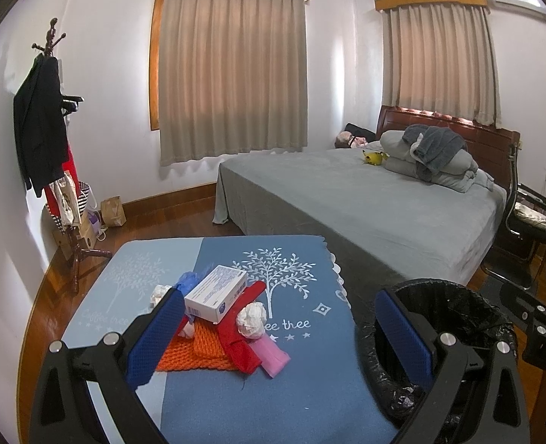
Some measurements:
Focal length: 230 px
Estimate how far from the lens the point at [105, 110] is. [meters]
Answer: Around 1.51 metres
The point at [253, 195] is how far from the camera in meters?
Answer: Around 1.39 metres
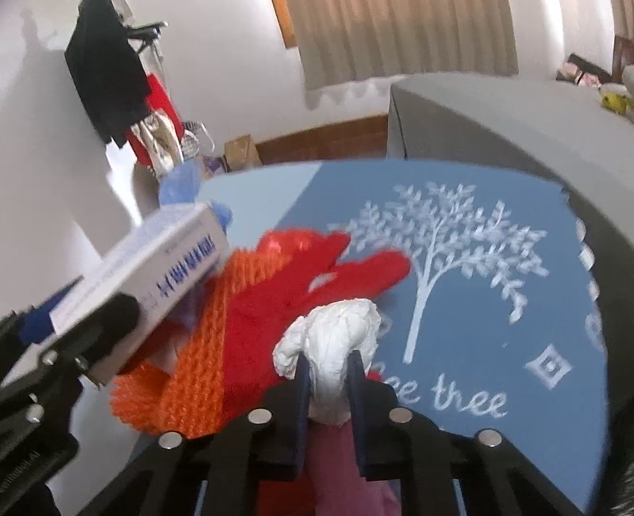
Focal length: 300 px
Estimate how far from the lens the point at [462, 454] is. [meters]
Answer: Around 0.06 metres
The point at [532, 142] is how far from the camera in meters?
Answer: Around 0.51 metres
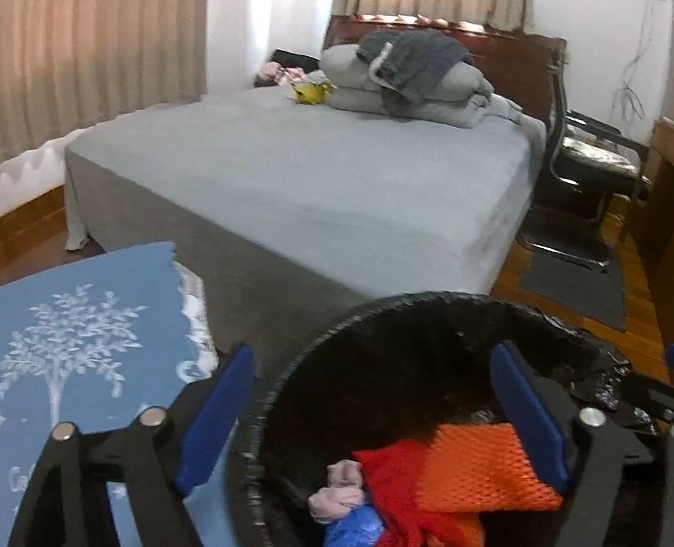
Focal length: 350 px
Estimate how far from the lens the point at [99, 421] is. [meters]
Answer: Around 0.21 metres
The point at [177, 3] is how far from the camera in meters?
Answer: Around 1.59 metres
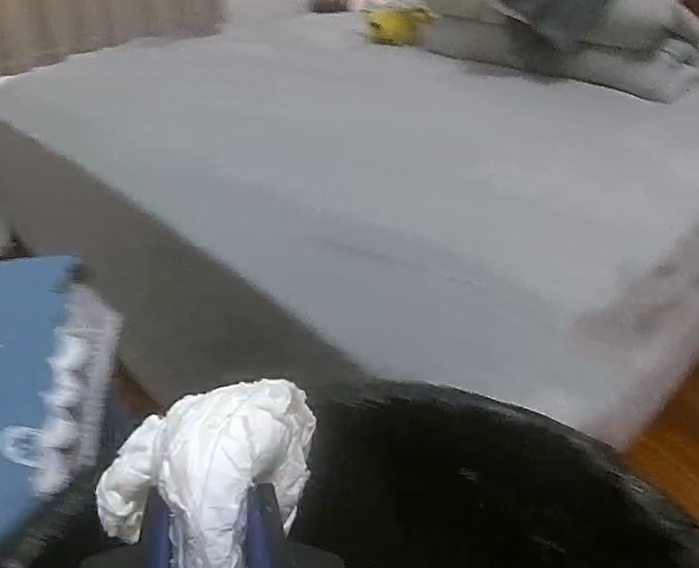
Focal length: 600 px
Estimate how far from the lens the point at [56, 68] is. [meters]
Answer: Around 1.58 metres
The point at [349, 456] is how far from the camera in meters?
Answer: Around 0.31 metres
